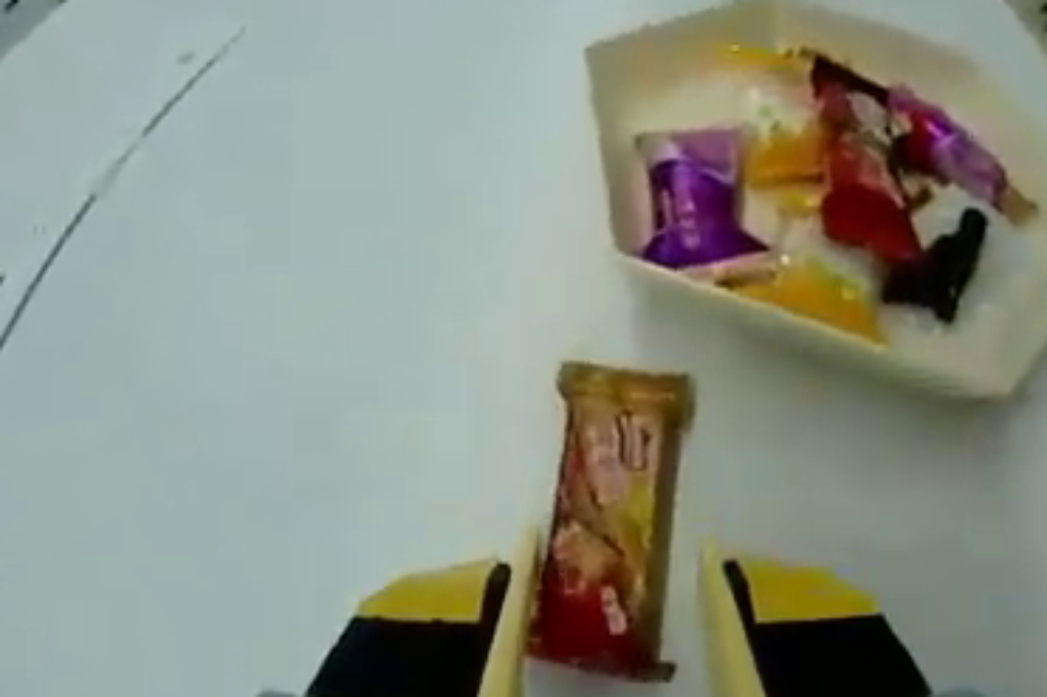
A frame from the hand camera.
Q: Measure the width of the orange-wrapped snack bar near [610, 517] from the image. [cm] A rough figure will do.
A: Somewhere near 3 cm.
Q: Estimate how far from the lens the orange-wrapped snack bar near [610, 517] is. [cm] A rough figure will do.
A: It's roughly 14 cm from the lens.
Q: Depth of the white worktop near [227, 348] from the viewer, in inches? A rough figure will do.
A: Around 7 in.
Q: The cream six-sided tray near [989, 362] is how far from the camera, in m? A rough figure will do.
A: That's 0.16 m.
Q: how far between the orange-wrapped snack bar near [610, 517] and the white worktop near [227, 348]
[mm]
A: Approximately 148 mm.
